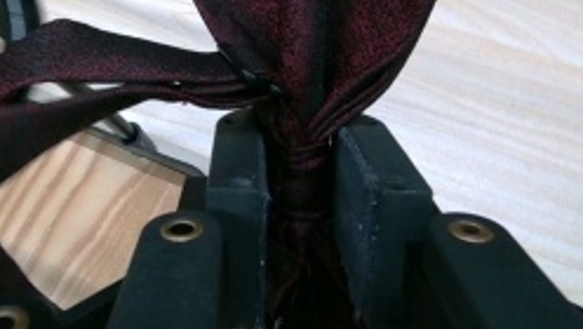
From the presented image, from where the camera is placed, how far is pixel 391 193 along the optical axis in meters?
0.08

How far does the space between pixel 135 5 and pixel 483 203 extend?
9.02 inches

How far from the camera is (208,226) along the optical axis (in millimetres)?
73

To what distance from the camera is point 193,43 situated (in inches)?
11.67

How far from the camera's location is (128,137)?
0.25 metres

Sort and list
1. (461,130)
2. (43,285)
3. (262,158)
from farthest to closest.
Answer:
1. (461,130)
2. (43,285)
3. (262,158)

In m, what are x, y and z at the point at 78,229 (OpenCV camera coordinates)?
(-0.112, 0.034, 0.263)

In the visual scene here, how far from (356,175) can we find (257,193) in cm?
1.8

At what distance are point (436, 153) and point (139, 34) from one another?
0.18 meters

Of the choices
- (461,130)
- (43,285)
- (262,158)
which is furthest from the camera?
(461,130)

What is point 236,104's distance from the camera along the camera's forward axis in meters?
0.10

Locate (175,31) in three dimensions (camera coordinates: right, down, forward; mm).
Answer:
(-70, -80, 298)

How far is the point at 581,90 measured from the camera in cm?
28.6

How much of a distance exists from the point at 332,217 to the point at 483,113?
208 millimetres

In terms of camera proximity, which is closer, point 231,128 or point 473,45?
point 231,128

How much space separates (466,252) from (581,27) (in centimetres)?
28.0

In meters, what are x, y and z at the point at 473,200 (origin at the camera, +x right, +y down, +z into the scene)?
(0.092, 0.018, 0.272)

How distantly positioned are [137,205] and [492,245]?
0.728 feet

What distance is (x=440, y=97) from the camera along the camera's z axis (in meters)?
0.29

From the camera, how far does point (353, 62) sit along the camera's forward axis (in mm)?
93

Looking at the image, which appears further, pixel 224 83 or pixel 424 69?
pixel 424 69

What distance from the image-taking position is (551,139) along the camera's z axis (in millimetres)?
279

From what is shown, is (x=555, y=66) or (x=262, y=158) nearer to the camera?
(x=262, y=158)
